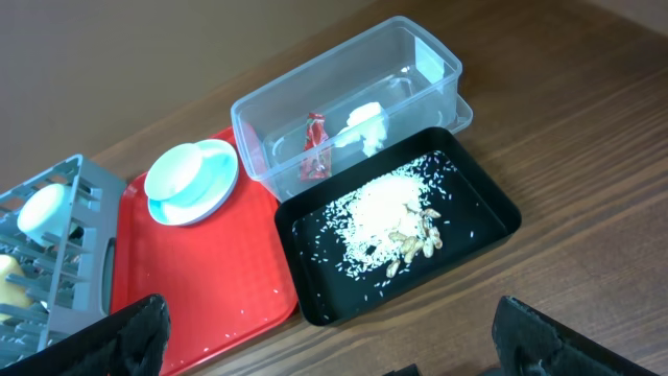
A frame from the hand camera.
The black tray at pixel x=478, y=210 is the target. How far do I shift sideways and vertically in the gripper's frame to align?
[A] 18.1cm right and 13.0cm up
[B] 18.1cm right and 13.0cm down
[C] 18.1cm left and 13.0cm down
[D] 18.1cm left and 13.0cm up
B
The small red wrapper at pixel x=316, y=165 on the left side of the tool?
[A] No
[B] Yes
B
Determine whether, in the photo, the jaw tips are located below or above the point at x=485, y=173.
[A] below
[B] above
A
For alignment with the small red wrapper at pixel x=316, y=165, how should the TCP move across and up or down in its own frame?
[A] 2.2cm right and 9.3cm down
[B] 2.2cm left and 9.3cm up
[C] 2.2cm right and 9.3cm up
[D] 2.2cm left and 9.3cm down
D
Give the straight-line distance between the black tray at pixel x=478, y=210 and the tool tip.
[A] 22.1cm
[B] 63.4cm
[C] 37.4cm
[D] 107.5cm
C
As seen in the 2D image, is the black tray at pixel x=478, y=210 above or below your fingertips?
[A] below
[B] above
B
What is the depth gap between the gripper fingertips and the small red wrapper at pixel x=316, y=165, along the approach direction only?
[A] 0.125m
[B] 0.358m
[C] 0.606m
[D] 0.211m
B
